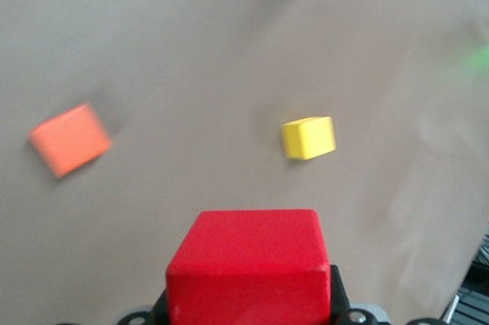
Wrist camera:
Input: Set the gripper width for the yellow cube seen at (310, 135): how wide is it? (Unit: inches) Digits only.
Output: 2.9
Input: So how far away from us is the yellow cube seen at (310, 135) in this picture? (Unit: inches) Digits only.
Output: 20.8
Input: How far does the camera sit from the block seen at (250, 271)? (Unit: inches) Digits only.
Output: 4.3
